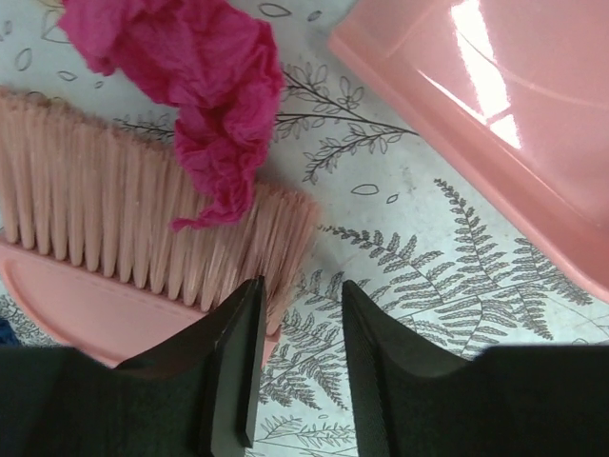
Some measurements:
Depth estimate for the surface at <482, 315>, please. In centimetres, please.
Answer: 15.0 cm.
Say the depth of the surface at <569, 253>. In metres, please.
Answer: 0.108 m.
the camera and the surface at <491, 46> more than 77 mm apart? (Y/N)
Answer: Y.
